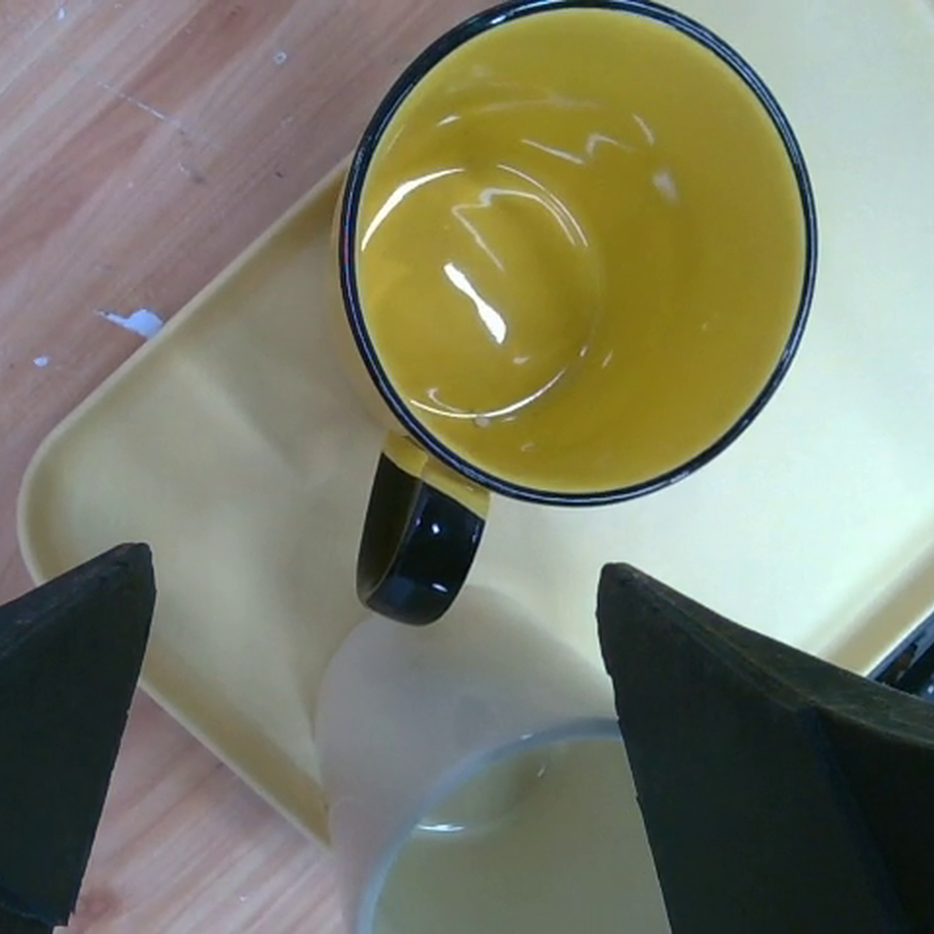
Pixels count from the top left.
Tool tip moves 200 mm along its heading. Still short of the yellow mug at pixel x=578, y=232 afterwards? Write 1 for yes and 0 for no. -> 0
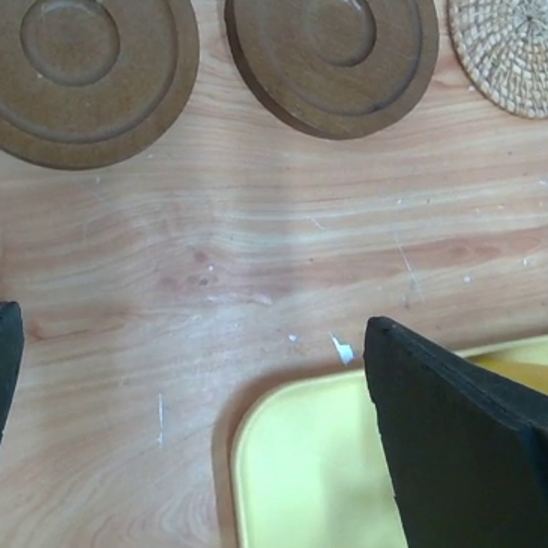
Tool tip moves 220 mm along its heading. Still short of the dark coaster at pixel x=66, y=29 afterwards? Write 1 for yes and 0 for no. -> 0
